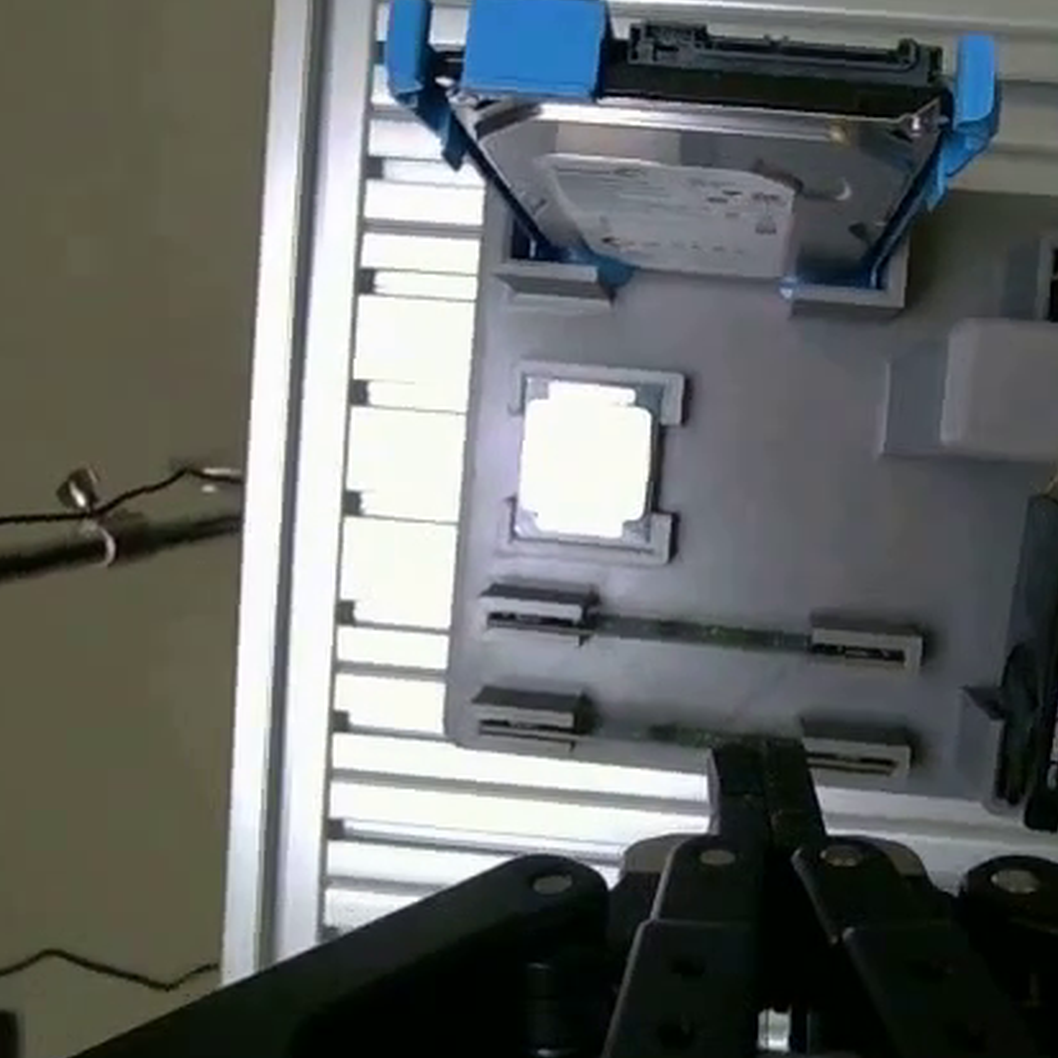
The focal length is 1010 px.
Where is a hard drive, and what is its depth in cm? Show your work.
Position in the image: (685, 149)
Edges: (432, 126), (954, 176)
Span in the image = √((954 - 432)² + (176 - 126)²) = 524 px
True span ≈ 11.1 cm
Distance from the camera = focal length · true span / span in the image = 1010 · 11.1 / 524 = 21.4 cm
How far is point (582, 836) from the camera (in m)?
0.359
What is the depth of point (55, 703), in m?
1.205
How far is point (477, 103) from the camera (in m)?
0.204
